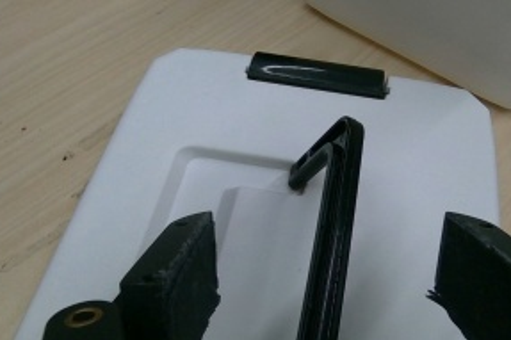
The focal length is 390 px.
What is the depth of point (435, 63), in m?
0.217
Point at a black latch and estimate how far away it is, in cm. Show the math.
Position in the image: (317, 75)
Opposite edges: (251, 65), (386, 85)
Size in the image = sqrt((386 - 251)**2 + (85 - 65)**2) = 136 px
True size ~ 6.7 cm
Distance = focal length * true size / size in the image = 390 * 6.7 / 136 = 19.2 cm
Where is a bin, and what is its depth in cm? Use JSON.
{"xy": [467, 34], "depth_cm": 19.2}
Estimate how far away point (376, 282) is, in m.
0.150
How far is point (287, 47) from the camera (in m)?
0.240
